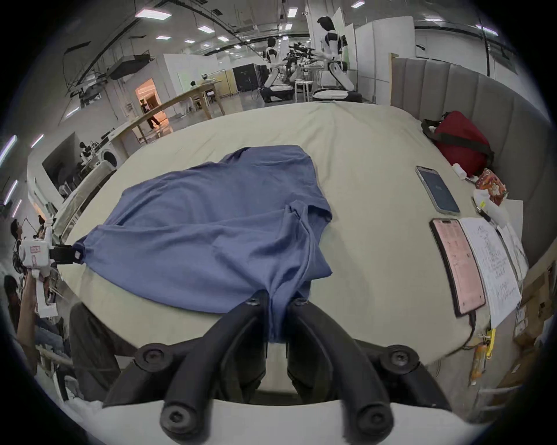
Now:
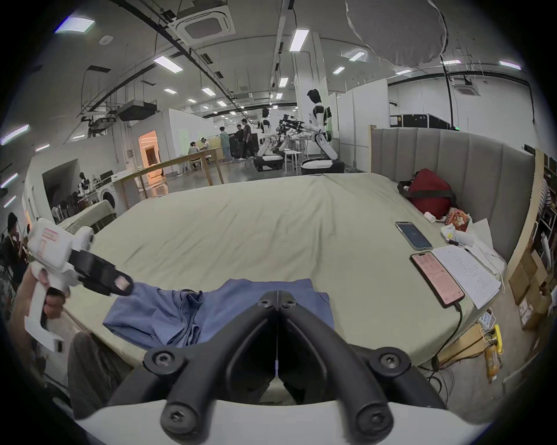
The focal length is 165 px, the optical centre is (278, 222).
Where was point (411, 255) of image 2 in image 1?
[432, 219]
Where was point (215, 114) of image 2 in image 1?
[217, 50]
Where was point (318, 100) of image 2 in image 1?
[331, 27]
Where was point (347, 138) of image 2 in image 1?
[366, 71]
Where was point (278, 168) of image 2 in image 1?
[288, 98]
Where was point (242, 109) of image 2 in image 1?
[248, 42]
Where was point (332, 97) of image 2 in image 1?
[349, 28]
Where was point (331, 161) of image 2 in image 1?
[346, 91]
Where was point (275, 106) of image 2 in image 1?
[285, 37]
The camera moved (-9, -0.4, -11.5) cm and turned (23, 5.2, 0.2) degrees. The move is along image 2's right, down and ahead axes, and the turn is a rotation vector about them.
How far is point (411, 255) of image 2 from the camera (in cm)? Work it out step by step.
In image 1: (432, 219)
Lens distortion: too large to triangulate
Estimated depth ≈ 31.3 cm
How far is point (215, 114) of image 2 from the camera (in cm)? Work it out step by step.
In image 1: (217, 50)
Lens distortion: too large to triangulate
Estimated depth ≈ 646.8 cm
